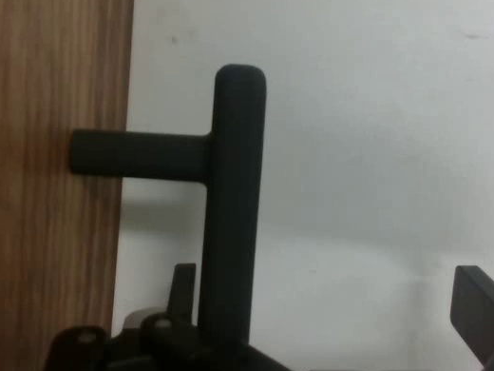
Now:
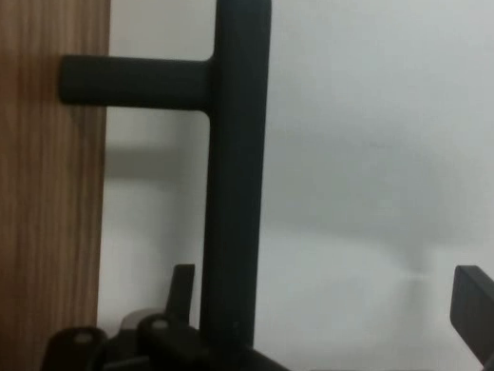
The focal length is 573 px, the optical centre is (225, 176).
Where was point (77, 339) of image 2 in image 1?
on the gripper
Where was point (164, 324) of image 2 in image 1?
on the gripper
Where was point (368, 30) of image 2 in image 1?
out of view
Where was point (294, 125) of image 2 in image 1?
out of view
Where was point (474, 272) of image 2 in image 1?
on the gripper
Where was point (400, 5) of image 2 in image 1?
out of view
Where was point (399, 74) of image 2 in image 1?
out of view
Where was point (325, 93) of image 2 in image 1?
out of view
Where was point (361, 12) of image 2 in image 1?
out of view
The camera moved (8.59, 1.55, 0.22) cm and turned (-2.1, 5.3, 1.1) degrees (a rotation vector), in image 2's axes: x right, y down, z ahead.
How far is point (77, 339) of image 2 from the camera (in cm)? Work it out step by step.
Same point in image 1: it moves with the camera, so can't triangulate
Estimated depth ≈ 12.0 cm
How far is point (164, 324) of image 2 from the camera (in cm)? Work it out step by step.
Same point in image 1: it moves with the camera, so can't triangulate
Estimated depth ≈ 12.9 cm
